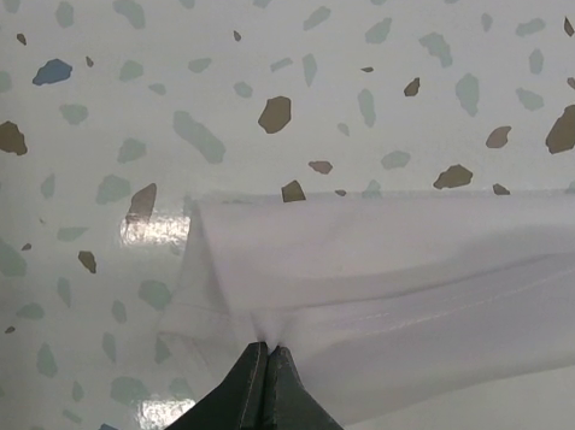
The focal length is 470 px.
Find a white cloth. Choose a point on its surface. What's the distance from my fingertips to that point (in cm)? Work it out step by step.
Where the fingertips would meet: pixel (268, 355), depth ≈ 14.8 cm
White cloth: pixel (400, 302), depth ≈ 22.8 cm
Forward = object depth - fingertip depth = 22.8 - 14.8 = 8.0 cm
Right of the fingertips ≈ 6.0 cm
Down from the fingertips ≈ -1.2 cm
Total distance = sqrt(forward^2 + right^2 + down^2) = sqrt(8.0^2 + 6.0^2 + (-1.2)^2) = 10.1 cm
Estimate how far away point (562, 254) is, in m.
0.226
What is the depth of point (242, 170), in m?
0.227
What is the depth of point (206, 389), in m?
0.232
